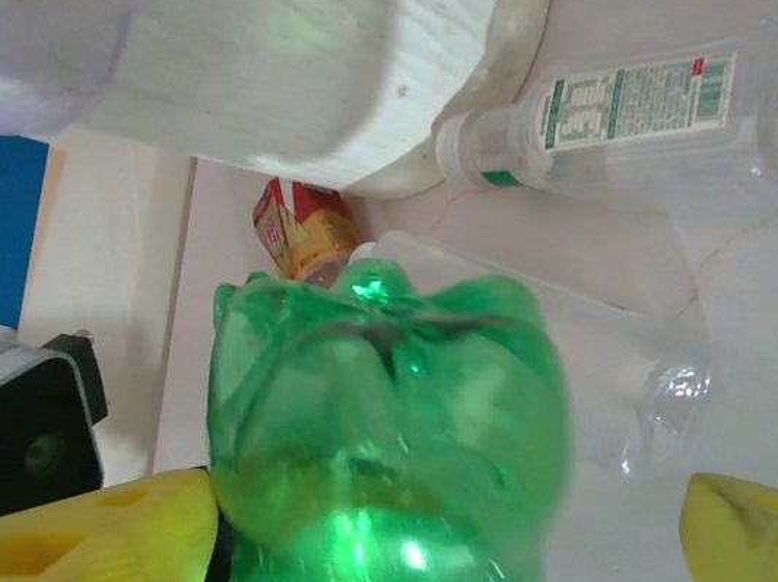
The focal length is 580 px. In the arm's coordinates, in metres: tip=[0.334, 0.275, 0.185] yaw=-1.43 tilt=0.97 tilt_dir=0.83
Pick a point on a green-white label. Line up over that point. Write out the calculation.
Green-white label: at (669, 98)
Going straight down, the gripper lands at: (759, 460)
Offset right in the picture ~ 0.000 m
Offset up in the picture ~ 0.124 m
Picture right, in the arm's axes = (cos(yaw), sin(yaw)) = (cos(-1.43), sin(-1.43)) = (0.140, -0.990)
Picture up, in the arm's axes = (-sin(yaw), cos(yaw)) = (0.990, 0.140)
Move = offset right * picture right + offset up * picture up = 0.000 * (0.140, -0.990) + 0.124 * (0.990, 0.140) = (0.123, 0.017) m
Goal = tip + move = (0.334, 0.275) + (0.123, 0.017) = (0.457, 0.292) m
Distance to move = sqrt(0.123**2 + 0.017**2) = 0.124 m
Lined up before the move (within 0.02 m)? 0.124 >= 0.02, so no
